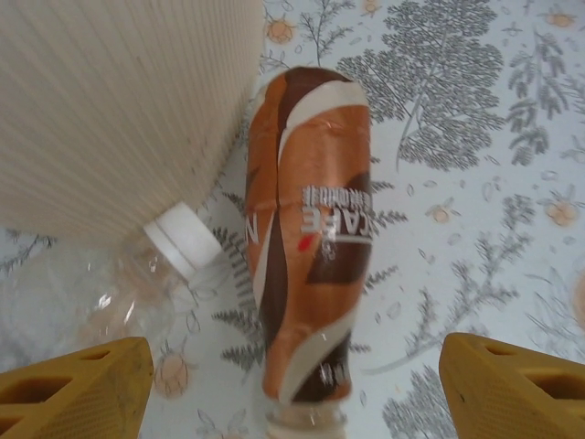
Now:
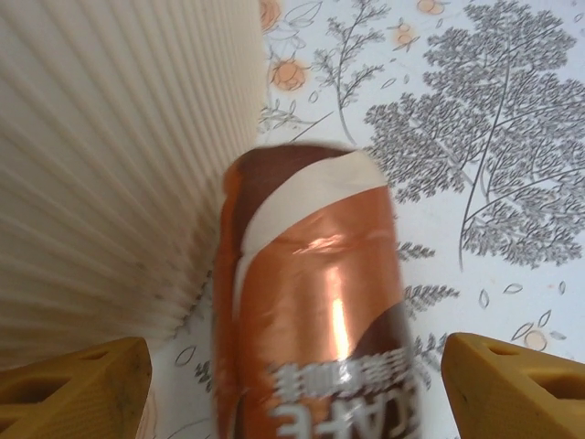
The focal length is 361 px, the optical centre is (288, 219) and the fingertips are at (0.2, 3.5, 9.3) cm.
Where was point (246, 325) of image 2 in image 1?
[286, 165]
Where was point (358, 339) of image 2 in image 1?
[348, 180]
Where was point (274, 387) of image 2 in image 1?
[302, 196]
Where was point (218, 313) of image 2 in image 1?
[266, 164]
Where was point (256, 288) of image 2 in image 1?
[293, 146]
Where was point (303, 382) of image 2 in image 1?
[317, 195]
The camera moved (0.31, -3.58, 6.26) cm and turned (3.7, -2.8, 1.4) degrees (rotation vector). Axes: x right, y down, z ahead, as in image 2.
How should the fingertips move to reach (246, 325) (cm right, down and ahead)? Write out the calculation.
Same point in image 1: (286, 165)
Lens distortion: small
Corrected for the turn = (286, 165) rotated by (-3.7, 2.8, -1.4) degrees = (303, 188)
Parallax in y = 188 - 325 = -137 px
Pixels from centre = 188 - 219 = -31 px
Depth = (focal length * move down - pixels from centre * move ahead) / parallax = (361 * (-3.58) - (-31) * 6.26) / (-137) = (-1292.38 - (-194.06)) / (-137) = -1098.32 / (-137) = 8.0 cm
Right of the camera = (x - centre x) * depth / focal length = (246 - 288) * 8.0 / 361 = -0.9 cm
Down from the camera = (y - centre y) * depth / focal length = (325 - 219) * 8.0 / 361 = 2.3 cm
From the fingertips = (right, down, depth) - fingertips = (-0.9, 2.3, 8.0) - (0.2, 3.5, 9.3) = (-1.1, -1.2, -1.3) cm
Between the fingers? maybe
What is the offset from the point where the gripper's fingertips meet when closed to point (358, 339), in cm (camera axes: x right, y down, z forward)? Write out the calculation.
Same point in image 1: (348, 180)
Lens distortion: small
Corrected for the turn = (348, 180) rotated by (-3.7, 2.8, -1.4) degrees = (365, 202)
Parallax in y = 202 - 339 = -137 px
Pixels from centre = 202 - 219 = -17 px
Depth = (focal length * move down - pixels from centre * move ahead) / parallax = (361 * (-3.58) - (-17) * 6.26) / (-137) = (-1292.38 - (-106.42)) / (-137) = -1185.96 / (-137) = 8.7 cm
Right of the camera = (x - centre x) * depth / focal length = (358 - 288) * 8.7 / 361 = 1.7 cm
Down from the camera = (y - centre y) * depth / focal length = (339 - 219) * 8.7 / 361 = 2.9 cm
From the fingertips = (right, down, depth) - fingertips = (1.7, 2.9, 8.7) - (0.2, 3.5, 9.3) = (1.5, -0.6, -0.6) cm
Between the fingers? yes
